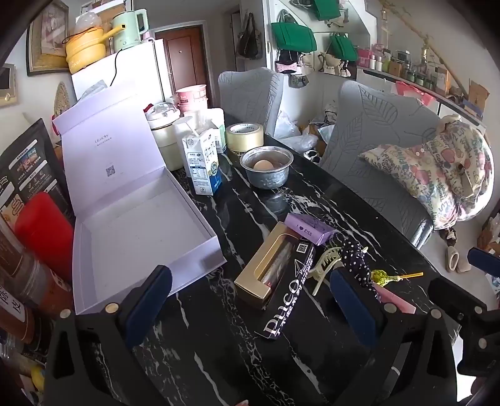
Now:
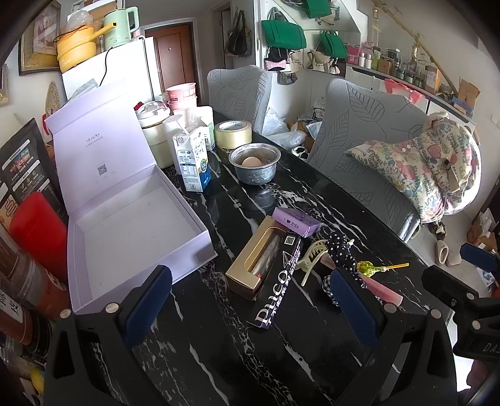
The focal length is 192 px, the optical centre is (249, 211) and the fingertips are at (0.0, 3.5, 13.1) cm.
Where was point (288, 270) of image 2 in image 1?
[300, 279]
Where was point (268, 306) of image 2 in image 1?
[277, 316]
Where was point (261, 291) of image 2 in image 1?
[270, 300]
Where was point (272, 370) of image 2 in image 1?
[278, 381]
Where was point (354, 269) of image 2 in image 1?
[368, 279]
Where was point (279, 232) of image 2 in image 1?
[291, 239]
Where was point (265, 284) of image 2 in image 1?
[275, 293]
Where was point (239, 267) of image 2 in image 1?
[248, 275]
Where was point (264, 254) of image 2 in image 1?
[275, 262]
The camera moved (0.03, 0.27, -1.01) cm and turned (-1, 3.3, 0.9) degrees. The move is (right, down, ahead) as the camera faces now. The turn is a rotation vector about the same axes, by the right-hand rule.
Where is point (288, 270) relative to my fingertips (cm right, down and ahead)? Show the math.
Same point in image 1: (300, 279)
Lens distortion: small
Corrected for the turn = (300, 279) rotated by (1, -3.3, -0.9) degrees = (289, 274)
Disparity in y = 274 - 270 = 4 px, too small to triangulate
Estimated depth ~ 21.1 cm
Right of the camera ~ 4.5 cm
Down from the camera ~ 6.8 cm
From the fingertips = (right, down, depth) - fingertips = (4.5, 6.8, 21.1) - (0.0, 3.5, 13.1) = (4.5, 3.3, 8.0) cm
Between the fingers? no
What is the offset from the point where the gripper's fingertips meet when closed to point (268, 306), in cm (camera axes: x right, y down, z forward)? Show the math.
Same point in image 1: (277, 316)
Lens distortion: too large to triangulate
Estimated depth ~ 18.6 cm
Right of the camera ~ 2.0 cm
Down from the camera ~ 10.1 cm
From the fingertips = (right, down, depth) - fingertips = (2.0, 10.1, 18.6) - (0.0, 3.5, 13.1) = (2.0, 6.6, 5.5) cm
Between the fingers? no
